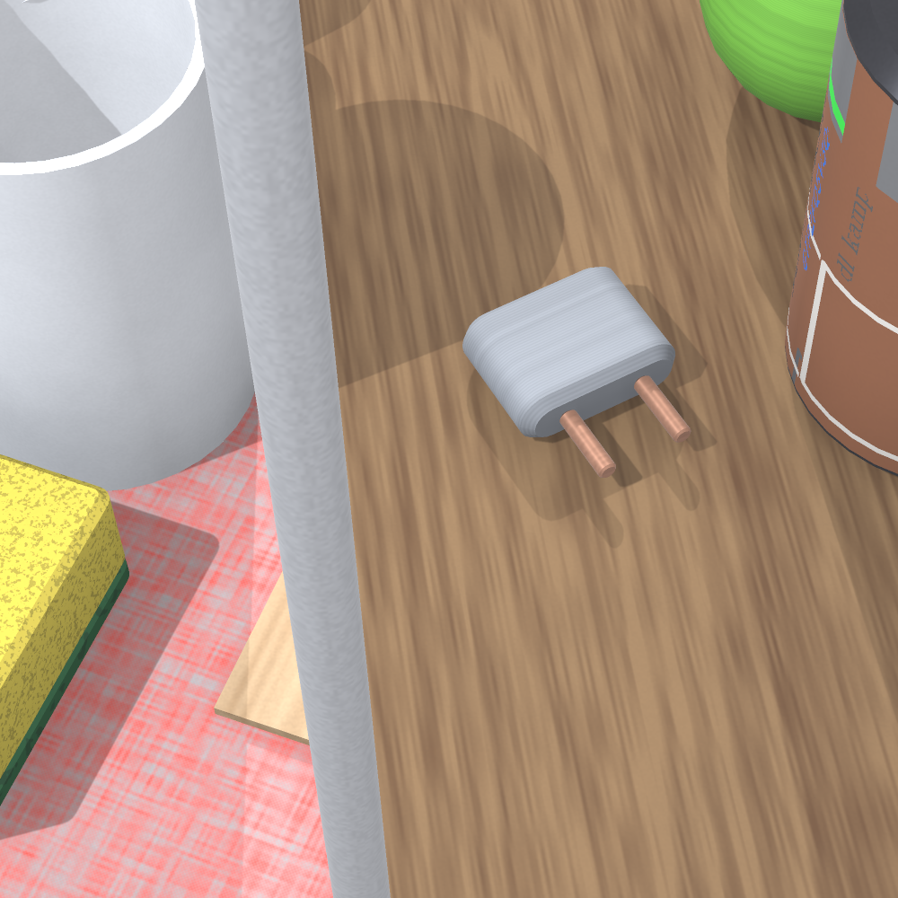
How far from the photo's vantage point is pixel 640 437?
18.62 inches

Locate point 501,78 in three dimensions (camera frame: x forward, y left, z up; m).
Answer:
(0.539, -0.013, 0.093)

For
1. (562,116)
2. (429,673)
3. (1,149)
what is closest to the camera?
(429,673)

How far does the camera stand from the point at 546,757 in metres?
0.428

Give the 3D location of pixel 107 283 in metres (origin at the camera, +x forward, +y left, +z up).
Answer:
(0.422, 0.067, 0.033)

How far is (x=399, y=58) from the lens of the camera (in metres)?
0.543

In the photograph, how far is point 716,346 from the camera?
487 mm

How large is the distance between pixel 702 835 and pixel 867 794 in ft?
0.112

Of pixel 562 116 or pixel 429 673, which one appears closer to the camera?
pixel 429 673

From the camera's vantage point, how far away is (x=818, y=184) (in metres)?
0.431

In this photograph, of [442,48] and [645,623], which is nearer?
[645,623]

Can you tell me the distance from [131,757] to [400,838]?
2.38 inches

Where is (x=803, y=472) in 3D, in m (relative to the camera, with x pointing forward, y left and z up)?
(0.467, -0.077, -0.005)

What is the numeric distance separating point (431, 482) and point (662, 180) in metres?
0.104

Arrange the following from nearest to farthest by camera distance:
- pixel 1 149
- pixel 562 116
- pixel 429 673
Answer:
pixel 429 673
pixel 1 149
pixel 562 116

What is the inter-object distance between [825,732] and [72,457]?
0.171 meters

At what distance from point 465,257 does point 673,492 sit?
8.1 cm

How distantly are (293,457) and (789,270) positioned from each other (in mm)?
281

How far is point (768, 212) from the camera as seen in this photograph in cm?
51.1

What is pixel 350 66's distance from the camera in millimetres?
542

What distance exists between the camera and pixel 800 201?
1.682 feet

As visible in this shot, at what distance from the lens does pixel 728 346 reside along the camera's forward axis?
48.7 cm
